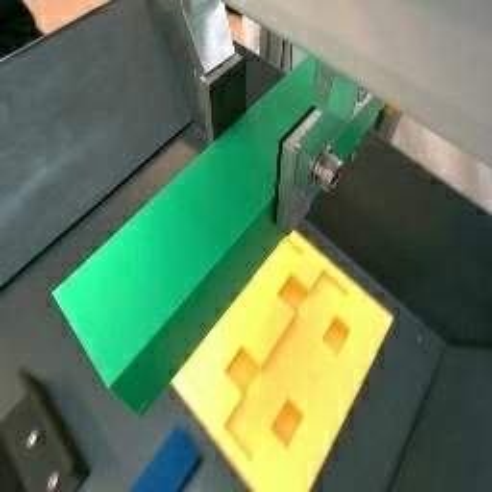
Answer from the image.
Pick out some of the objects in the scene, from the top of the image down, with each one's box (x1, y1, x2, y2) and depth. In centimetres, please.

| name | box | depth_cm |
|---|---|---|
| yellow plastic board | [173, 233, 392, 492] | 36.1 |
| black metal bracket | [0, 371, 88, 492] | 36.1 |
| blue block | [133, 429, 200, 492] | 32.9 |

